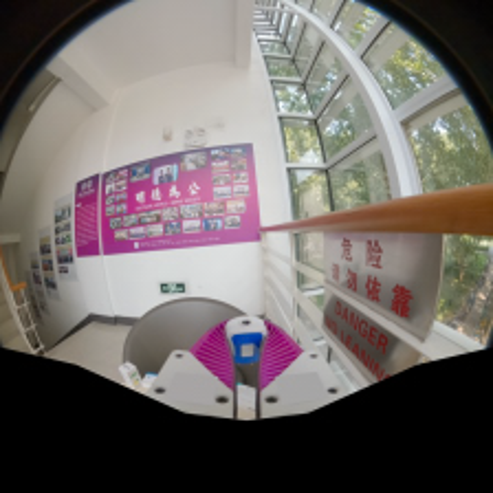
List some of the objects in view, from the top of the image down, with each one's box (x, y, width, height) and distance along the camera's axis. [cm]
1. purple poster board: [101, 143, 159, 112], 215.7 cm
2. green exit sign: [161, 282, 24, 13], 221.9 cm
3. grey round bin: [123, 297, 121, 79], 99.8 cm
4. white carton: [141, 372, 15, 18], 40.5 cm

